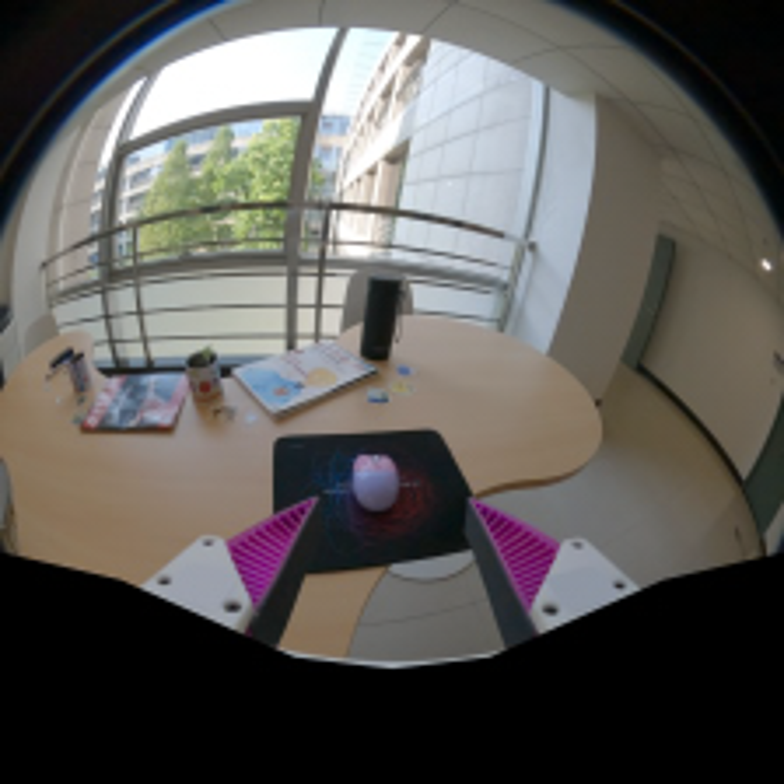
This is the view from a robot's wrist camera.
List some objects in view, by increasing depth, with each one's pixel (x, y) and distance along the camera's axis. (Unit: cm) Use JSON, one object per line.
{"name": "pink computer mouse", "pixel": [376, 484], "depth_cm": 39.4}
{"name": "black mouse pad", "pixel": [428, 519], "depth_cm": 40.6}
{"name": "black cylindrical speaker", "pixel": [383, 302], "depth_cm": 70.4}
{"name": "grey chair", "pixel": [358, 285], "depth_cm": 139.8}

